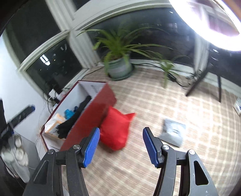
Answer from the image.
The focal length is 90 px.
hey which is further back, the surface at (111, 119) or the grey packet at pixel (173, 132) surface at (111, 119)
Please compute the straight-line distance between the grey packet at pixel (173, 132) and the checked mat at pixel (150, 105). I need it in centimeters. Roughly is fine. 13
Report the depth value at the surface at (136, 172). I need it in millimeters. 200
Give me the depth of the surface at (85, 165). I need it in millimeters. 59
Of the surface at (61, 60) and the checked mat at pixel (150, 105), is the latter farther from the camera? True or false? false
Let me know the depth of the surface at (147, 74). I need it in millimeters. 420
